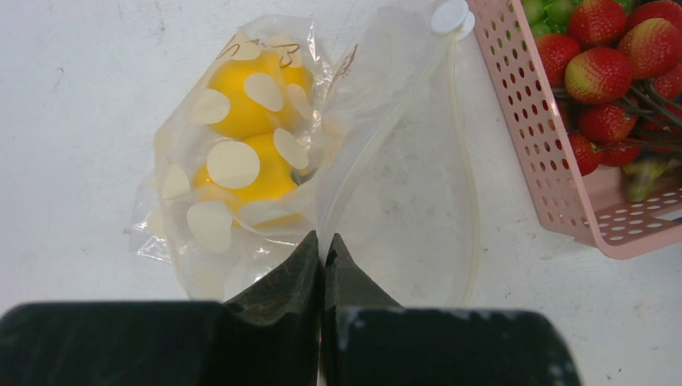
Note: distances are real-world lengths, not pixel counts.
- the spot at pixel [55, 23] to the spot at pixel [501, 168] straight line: 41.8 centimetres
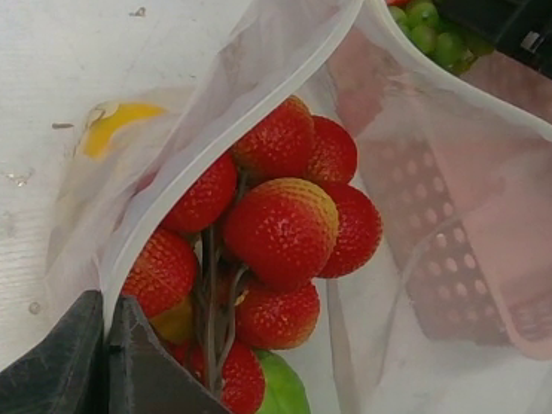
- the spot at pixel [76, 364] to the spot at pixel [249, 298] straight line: 15.3 centimetres
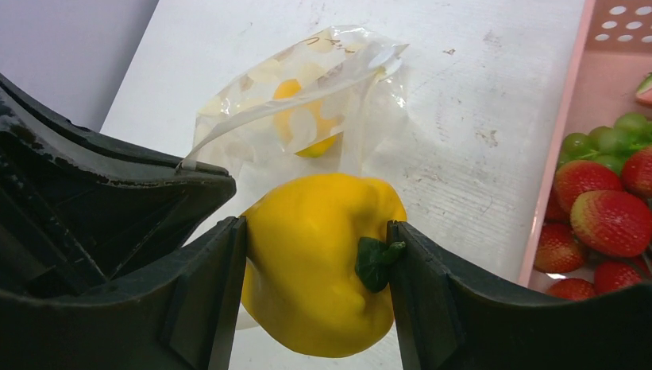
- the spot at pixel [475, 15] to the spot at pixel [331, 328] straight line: 34.1 centimetres
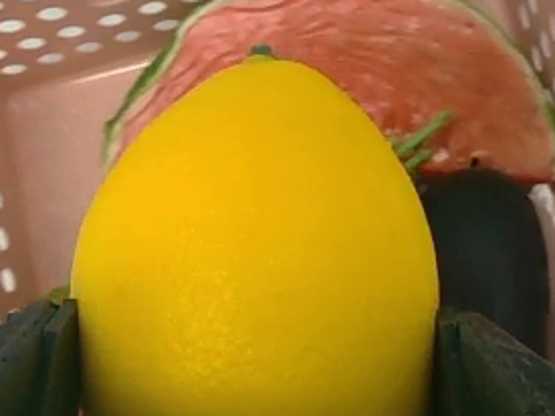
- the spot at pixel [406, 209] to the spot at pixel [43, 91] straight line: 22.6 centimetres
